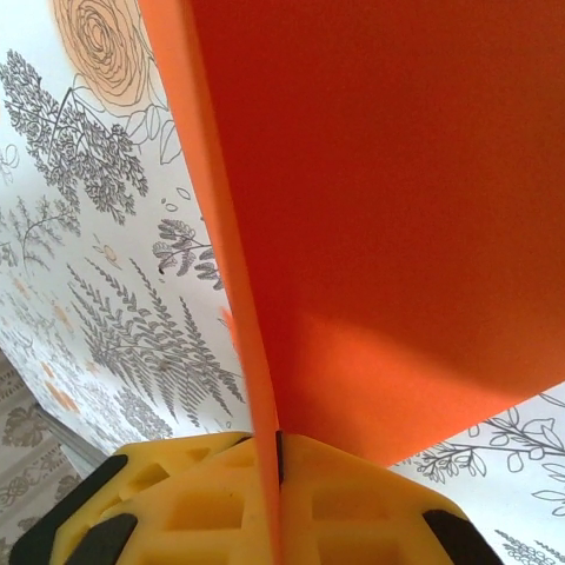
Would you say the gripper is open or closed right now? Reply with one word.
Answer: Closed
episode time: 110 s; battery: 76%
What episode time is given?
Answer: The episode time given is 110 s.
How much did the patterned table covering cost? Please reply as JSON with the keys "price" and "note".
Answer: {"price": null, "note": "The photo doesn't show what it cost."}
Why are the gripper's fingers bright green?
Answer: They aren't green; the gripper's fingers are yellow with black parts.
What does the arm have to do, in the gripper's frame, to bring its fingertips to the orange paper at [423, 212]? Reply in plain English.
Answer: To get to the orange paper at [423, 212]: 3 cm to the right, 5 cm up and 1 cm forward.
